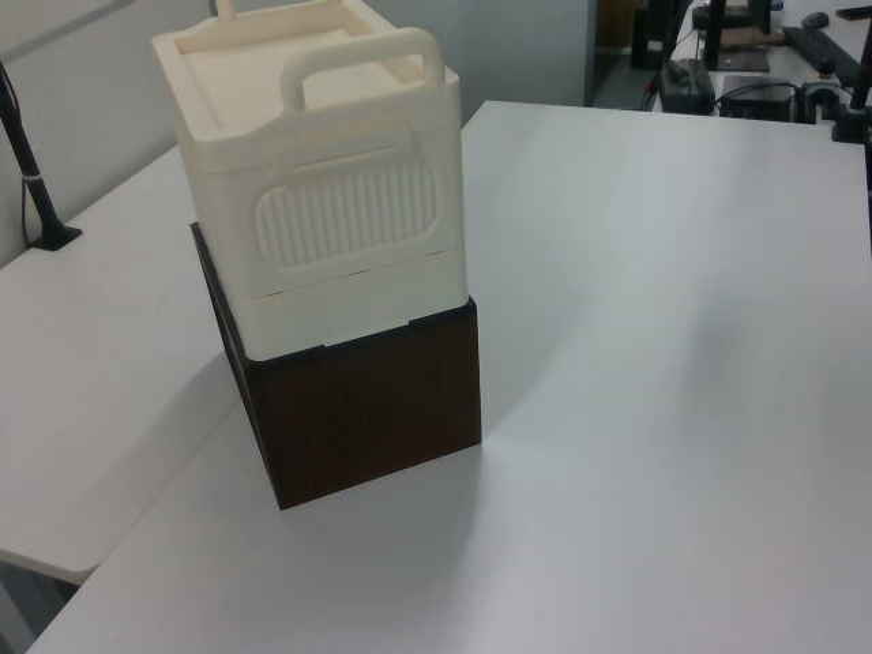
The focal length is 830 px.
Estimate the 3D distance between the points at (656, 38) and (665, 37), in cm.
1.1
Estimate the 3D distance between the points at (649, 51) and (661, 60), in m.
0.021
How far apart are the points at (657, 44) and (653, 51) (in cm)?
0.9
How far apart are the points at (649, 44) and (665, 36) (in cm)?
3.5
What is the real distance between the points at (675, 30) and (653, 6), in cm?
12.7
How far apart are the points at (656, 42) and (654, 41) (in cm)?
0.3
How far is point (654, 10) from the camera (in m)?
0.976
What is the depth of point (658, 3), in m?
0.972
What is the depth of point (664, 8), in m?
0.971
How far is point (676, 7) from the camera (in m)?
1.001
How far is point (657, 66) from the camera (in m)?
1.022
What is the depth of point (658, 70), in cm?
103.1
